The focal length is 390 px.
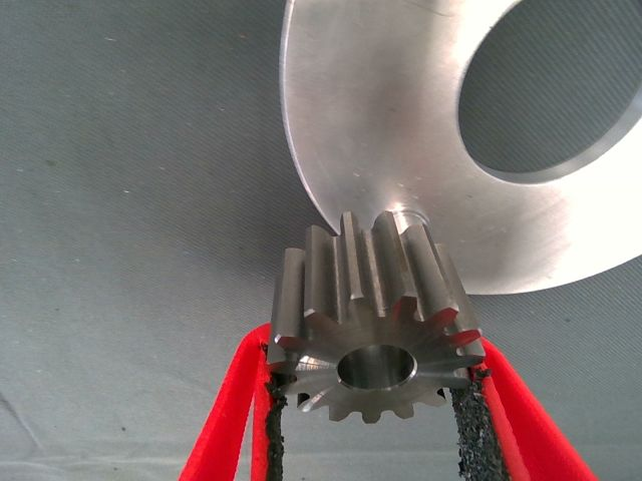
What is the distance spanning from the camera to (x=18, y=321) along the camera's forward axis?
0.475ft

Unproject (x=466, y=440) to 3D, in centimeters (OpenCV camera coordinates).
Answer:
(2.8, 4.0, 7.8)

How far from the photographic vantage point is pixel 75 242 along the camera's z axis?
12.4cm

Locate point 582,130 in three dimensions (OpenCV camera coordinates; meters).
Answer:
(0.070, -0.031, 0.106)

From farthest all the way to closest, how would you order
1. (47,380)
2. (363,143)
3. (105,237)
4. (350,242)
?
(47,380) > (105,237) > (363,143) > (350,242)

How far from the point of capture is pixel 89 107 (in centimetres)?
10.0

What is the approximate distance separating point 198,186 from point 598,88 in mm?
112

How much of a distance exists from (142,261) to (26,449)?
15.5 centimetres

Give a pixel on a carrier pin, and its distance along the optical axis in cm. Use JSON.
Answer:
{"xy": [405, 211], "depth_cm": 11.3}

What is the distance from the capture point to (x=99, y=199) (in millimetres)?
115

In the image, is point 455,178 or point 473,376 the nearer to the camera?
point 473,376

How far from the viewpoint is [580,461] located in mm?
60

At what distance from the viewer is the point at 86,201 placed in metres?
0.12

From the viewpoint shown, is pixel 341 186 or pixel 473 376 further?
pixel 341 186

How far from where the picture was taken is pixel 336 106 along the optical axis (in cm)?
9.5

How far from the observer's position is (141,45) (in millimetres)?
92

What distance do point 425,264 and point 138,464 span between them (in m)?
0.22

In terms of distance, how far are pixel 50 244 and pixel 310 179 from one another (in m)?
0.09
